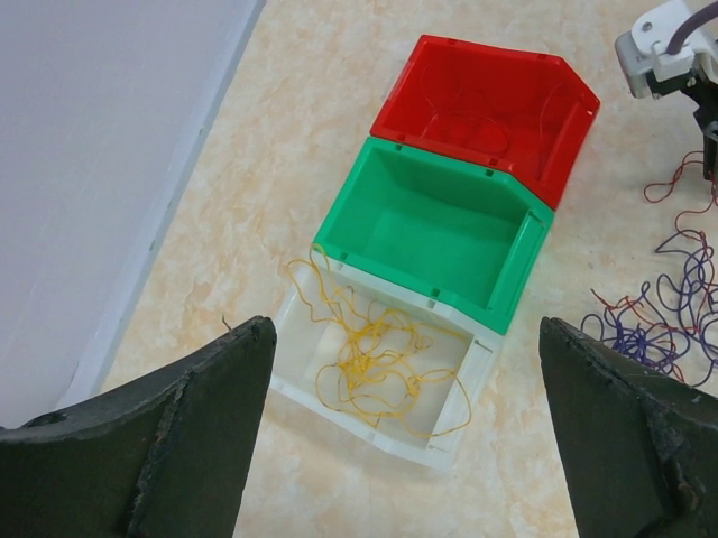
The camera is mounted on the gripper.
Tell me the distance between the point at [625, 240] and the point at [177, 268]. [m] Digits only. 0.484
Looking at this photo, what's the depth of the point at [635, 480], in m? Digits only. 0.082
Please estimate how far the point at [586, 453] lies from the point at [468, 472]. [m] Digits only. 0.331
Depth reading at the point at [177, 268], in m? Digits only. 0.588
